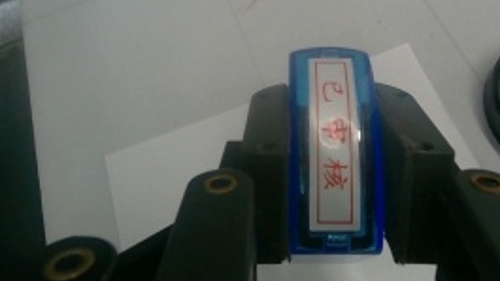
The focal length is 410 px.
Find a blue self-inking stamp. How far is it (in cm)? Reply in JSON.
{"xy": [334, 146], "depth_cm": 8.8}
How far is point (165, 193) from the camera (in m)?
0.17
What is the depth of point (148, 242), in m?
0.07
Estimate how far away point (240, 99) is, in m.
0.19
